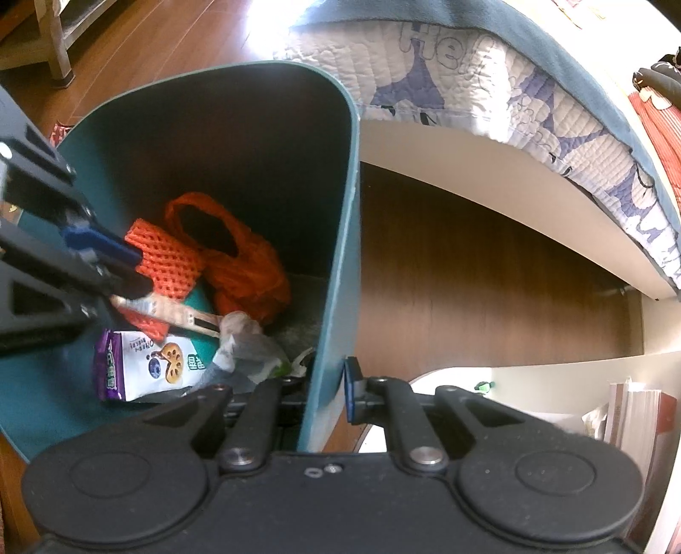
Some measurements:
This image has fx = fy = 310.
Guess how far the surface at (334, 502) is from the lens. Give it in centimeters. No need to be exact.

4 centimeters

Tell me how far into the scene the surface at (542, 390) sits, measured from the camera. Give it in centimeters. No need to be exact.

39 centimeters

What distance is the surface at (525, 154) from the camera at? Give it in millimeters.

264 millimeters

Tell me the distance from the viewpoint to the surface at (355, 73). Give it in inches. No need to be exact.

8 inches

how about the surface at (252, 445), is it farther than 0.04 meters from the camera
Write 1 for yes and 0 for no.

1

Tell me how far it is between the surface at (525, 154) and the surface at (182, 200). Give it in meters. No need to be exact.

0.33 meters

